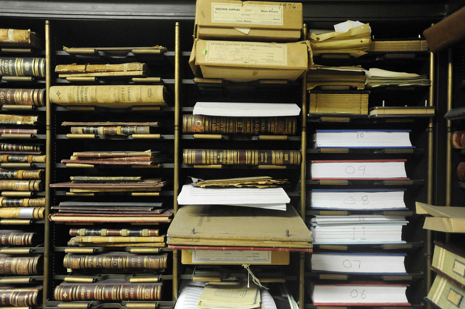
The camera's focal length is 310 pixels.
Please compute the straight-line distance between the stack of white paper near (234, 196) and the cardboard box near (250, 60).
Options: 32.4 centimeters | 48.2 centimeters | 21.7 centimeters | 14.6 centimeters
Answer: 48.2 centimeters
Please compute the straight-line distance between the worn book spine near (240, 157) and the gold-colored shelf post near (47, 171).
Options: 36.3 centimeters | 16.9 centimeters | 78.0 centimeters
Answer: 78.0 centimeters
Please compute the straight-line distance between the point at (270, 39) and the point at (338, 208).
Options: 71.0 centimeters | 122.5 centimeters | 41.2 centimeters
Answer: 71.0 centimeters
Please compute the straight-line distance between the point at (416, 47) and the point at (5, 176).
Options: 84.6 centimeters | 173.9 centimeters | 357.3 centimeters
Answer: 173.9 centimeters
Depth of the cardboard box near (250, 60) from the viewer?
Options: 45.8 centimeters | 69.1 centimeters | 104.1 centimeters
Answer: 104.1 centimeters
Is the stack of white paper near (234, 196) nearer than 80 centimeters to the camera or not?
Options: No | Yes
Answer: No
